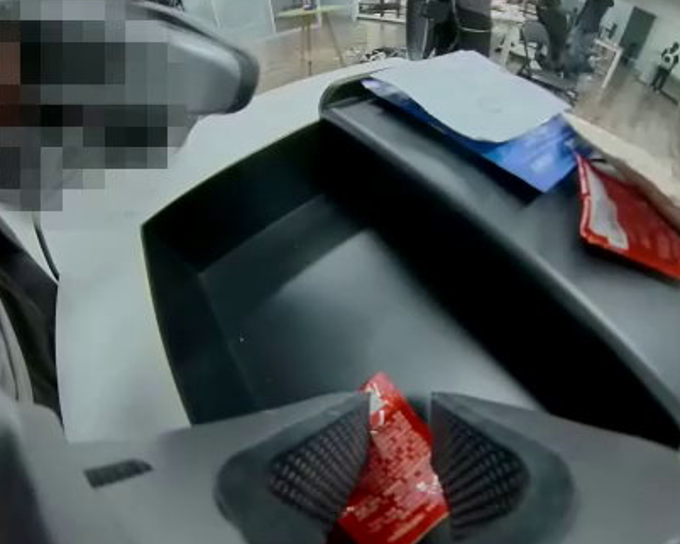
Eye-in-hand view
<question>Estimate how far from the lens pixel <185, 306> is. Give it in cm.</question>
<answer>About 13.2 cm</answer>
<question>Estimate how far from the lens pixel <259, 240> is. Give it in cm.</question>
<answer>About 17.7 cm</answer>
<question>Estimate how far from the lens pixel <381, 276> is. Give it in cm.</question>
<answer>About 14.5 cm</answer>
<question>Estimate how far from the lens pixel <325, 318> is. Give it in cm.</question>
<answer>About 14.0 cm</answer>
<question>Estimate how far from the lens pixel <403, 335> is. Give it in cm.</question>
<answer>About 12.6 cm</answer>
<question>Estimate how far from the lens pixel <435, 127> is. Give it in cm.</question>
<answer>About 10.6 cm</answer>
